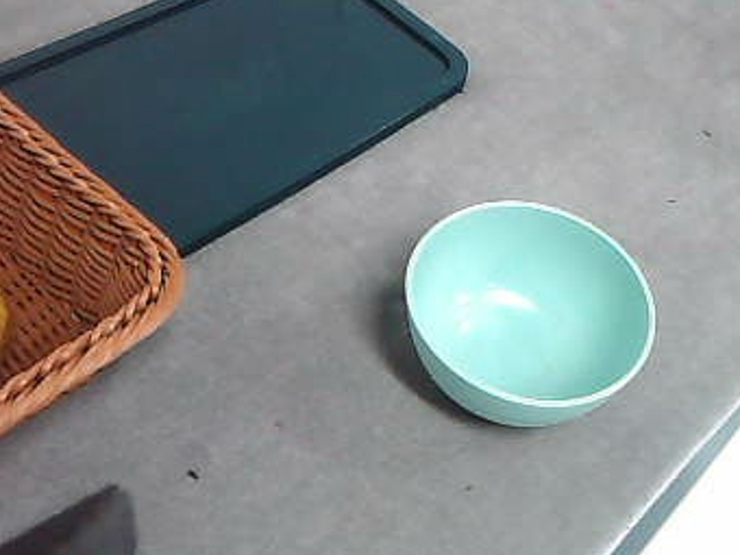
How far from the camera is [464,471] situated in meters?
0.459

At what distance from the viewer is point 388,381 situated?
485 millimetres

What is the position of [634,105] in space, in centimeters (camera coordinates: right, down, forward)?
(17.3, -11.4, 63.4)

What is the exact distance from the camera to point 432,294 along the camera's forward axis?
0.493 metres

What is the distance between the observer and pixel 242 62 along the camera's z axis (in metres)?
0.608

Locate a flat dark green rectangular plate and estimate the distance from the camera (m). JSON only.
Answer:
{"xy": [229, 83], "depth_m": 0.595}

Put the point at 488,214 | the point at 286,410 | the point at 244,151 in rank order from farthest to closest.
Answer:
the point at 244,151, the point at 488,214, the point at 286,410

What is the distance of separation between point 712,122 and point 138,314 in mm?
402

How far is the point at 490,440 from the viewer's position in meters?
0.471

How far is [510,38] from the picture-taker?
662 millimetres

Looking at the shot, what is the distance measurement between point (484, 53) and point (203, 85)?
7.20 inches

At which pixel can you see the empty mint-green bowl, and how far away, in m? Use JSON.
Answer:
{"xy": [529, 310], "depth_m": 0.513}

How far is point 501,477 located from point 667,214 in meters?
0.212

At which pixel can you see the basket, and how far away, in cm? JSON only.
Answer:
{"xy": [120, 294], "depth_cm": 45.0}

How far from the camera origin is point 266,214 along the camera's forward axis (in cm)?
54.2

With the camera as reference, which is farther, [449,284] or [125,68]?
[125,68]

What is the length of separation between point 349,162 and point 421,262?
11.4 centimetres

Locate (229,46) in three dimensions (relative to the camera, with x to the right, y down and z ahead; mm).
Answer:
(-84, -140, 615)

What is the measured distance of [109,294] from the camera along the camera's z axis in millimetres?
458

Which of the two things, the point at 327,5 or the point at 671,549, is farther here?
the point at 327,5
